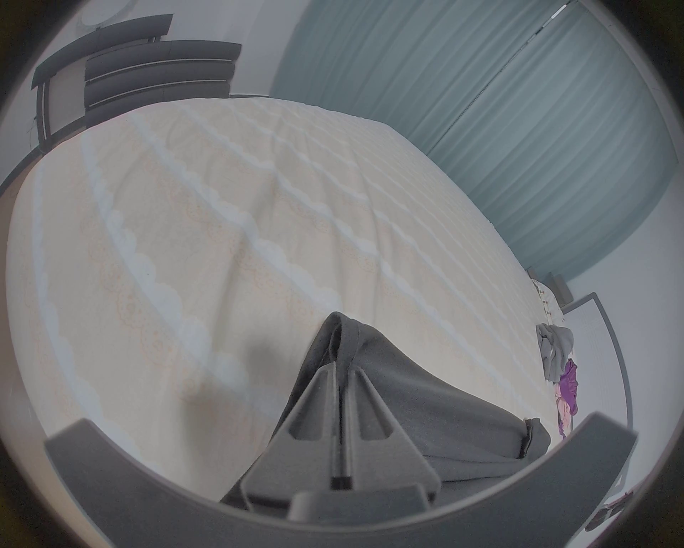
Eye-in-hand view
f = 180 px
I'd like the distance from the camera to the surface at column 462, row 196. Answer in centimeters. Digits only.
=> 75.6
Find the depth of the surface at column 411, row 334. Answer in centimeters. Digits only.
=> 16.2
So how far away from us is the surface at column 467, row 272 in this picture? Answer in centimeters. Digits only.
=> 30.0
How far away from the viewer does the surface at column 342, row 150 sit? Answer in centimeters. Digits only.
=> 30.7
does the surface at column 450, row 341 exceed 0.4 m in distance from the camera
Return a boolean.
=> false
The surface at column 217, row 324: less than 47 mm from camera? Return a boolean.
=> false
